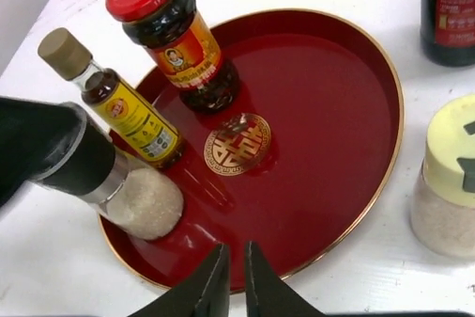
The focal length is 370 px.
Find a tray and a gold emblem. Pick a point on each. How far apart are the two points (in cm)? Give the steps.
Tray: at (319, 101), depth: about 34.2 cm
Gold emblem: at (238, 145), depth: about 35.5 cm
Difference across the image: about 8.5 cm
Depth difference = 35.5 - 34.2 = 1.3 cm
Straight-line distance = sqrt(difference across the image^2 + depth difference^2) = sqrt(8.5^2 + 1.3^2) = 8.6 cm
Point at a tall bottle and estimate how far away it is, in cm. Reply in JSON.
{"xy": [466, 8], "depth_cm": 25.7}
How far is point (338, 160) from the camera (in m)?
0.308
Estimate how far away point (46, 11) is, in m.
0.670
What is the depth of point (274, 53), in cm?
39.0
